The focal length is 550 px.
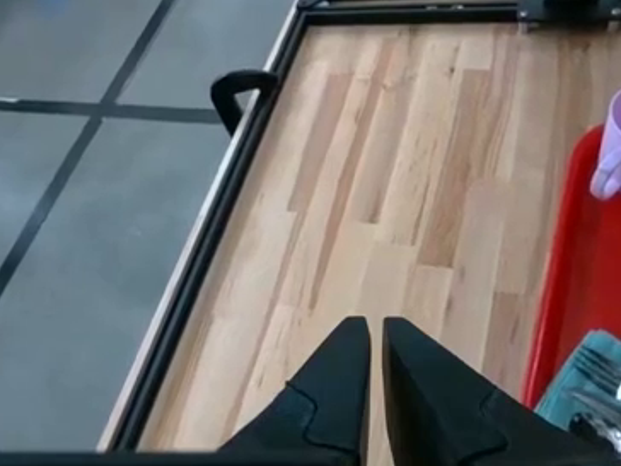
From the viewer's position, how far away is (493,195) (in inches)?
23.72

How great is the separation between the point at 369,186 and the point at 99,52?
2.231m

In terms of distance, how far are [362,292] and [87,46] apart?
2.409 m

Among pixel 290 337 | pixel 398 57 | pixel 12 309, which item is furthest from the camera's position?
pixel 12 309

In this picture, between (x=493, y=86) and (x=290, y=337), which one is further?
(x=493, y=86)

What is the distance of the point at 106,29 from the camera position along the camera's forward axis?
2581 mm

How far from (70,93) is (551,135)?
88.13 inches

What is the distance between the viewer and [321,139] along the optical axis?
71.4cm

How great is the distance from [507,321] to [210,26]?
7.196 ft

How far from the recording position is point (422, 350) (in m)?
0.086

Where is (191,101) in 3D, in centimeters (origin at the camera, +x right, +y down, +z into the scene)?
(-45.4, -50.5, 216.3)

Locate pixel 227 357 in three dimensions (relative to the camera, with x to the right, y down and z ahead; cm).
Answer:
(-8.7, 13.2, 58.3)

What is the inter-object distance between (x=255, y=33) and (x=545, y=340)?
206.4cm

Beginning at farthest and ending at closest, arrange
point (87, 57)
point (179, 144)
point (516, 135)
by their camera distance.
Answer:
point (87, 57)
point (179, 144)
point (516, 135)

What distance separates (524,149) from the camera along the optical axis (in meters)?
0.625

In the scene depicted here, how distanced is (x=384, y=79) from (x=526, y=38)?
0.626 ft

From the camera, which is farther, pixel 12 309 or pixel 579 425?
pixel 12 309

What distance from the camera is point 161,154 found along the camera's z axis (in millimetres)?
2046

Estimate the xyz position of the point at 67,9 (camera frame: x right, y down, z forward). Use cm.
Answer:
(-118.8, -109.3, 276.9)

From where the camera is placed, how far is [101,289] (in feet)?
5.870

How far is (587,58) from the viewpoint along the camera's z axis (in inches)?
26.45

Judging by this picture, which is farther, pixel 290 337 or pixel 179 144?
pixel 179 144

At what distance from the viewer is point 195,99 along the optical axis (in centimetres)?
216.3
